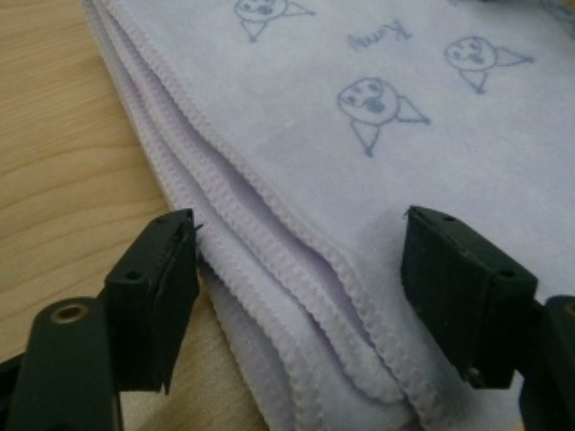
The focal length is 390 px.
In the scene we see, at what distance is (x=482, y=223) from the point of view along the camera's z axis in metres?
0.095

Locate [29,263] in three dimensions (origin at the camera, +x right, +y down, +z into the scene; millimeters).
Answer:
(-79, 15, 113)

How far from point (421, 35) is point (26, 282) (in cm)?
15.7

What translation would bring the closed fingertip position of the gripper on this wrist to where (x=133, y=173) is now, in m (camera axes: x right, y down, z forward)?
(-0.055, -0.022, 0.019)

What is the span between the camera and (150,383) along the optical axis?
67 mm

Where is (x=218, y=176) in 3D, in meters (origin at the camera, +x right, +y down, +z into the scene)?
(-0.017, -0.009, 0.093)

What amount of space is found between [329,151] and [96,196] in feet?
0.263

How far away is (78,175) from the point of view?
13.0cm

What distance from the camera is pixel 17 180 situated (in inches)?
4.98

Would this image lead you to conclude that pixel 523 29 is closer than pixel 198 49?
No

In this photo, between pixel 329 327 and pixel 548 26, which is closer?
pixel 329 327

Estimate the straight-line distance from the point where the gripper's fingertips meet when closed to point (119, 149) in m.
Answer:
0.074

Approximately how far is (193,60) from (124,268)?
0.228 feet

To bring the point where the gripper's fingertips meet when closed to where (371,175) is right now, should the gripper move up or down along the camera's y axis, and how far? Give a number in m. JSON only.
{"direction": "up", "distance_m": 0.018}

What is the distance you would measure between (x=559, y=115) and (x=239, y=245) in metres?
0.100

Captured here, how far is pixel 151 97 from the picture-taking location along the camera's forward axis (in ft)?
0.345

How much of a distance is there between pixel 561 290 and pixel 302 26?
0.112 meters

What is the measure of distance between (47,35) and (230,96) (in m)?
0.119

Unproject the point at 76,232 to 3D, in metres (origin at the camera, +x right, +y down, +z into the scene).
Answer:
(-0.067, 0.005, 0.120)

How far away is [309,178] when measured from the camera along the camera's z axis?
95mm

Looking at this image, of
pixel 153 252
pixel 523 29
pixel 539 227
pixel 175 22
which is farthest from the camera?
pixel 523 29

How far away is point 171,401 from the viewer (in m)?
0.099

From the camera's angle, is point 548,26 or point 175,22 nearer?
point 175,22

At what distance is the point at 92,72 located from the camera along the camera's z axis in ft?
0.508

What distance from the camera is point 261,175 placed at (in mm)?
90

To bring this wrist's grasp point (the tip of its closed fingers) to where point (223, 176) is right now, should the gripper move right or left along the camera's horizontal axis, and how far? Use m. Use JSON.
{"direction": "left", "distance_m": 0.017}

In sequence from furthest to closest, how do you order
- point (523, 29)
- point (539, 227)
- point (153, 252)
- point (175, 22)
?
point (523, 29)
point (175, 22)
point (539, 227)
point (153, 252)
